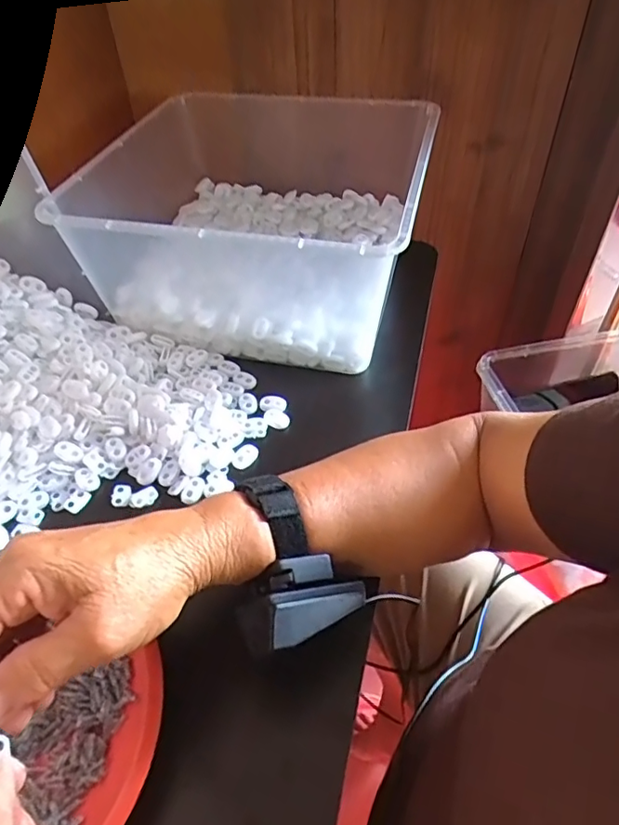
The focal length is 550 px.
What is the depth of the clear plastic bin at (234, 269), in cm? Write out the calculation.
Endpoints: (35, 211), (417, 211)
Actual span: about 38.7 cm
Span in pixels = 417 - 35 = 382 px
Distance from the camera = focal length * actual span / span in pixels = 550 * 38.7 / 382 = 55.7 cm
